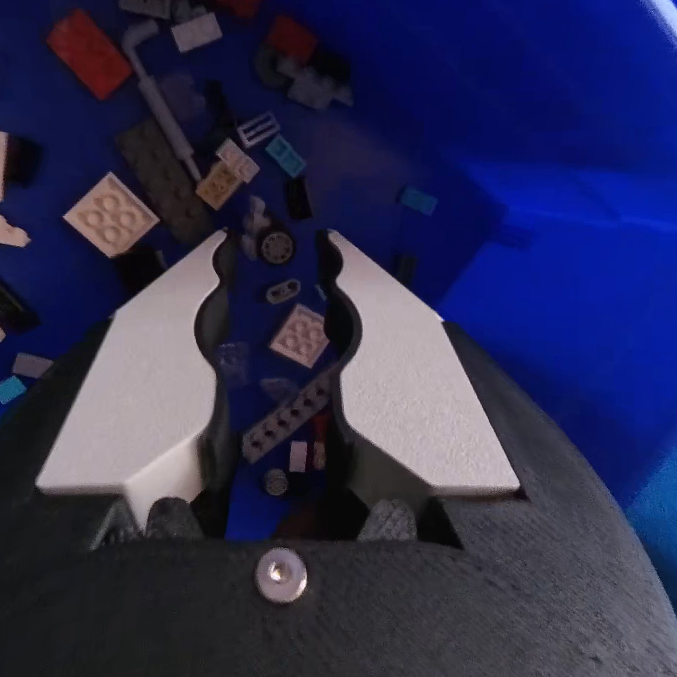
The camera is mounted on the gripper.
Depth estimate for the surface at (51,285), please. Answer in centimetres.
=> approximately 15.2cm
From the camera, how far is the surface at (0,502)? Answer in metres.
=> approximately 0.058m
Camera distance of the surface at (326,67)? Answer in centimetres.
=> approximately 15.2cm
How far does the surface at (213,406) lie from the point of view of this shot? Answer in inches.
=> approximately 3.0in
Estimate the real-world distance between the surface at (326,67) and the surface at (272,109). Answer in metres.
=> approximately 0.026m
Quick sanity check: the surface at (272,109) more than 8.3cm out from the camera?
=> yep
